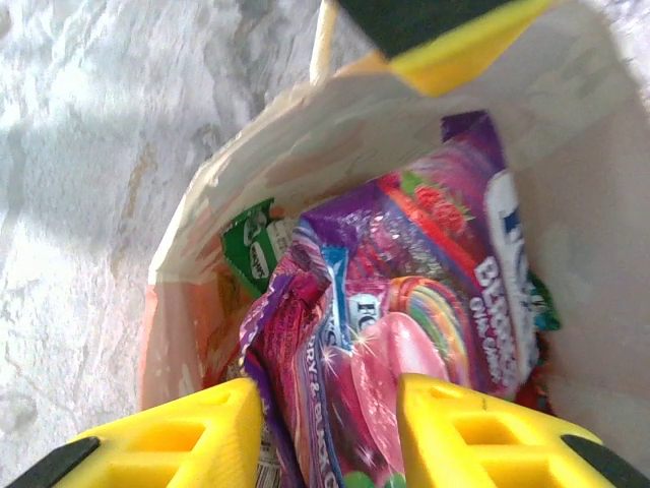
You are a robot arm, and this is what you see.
1. Tell me the distance between the camera and the surface at 68,32. (Unit: centimeters) Round it.
Somewhere near 37 cm.
2. distance camera the surface at 621,368
(Unit: centimeters) Round it.
The surface at 621,368 sits about 16 cm away.
3. does the surface at 302,371 sit closer to the lens than the surface at 235,83 does
True or false?
true
4. Please tell me whether the surface at 27,466 or the surface at 397,459 is farther from the camera.
The surface at 27,466, by depth.
5. From the camera, how far is the surface at 77,286 (centimeters)? Round it.
Its depth is about 34 cm.
6. Please compute the straight-line distance between the surface at 621,368 and the surface at 235,83. (Unit: centimeters) Round it.
Just about 37 cm.
7. I need the actual distance from the surface at 27,466 to the surface at 68,32, not the on-screen one. (Unit: centimeters) Round it.
~38 cm
